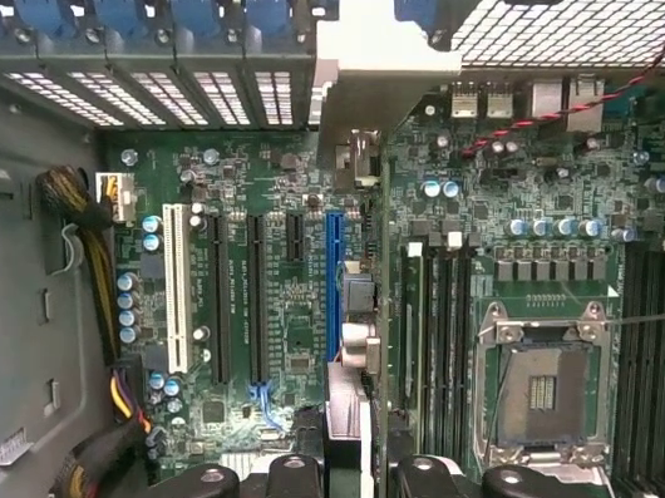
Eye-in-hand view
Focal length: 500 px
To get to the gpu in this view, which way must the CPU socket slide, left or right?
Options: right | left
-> left
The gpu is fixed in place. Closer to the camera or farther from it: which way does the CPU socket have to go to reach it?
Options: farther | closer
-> closer
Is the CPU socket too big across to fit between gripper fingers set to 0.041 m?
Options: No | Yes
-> Yes
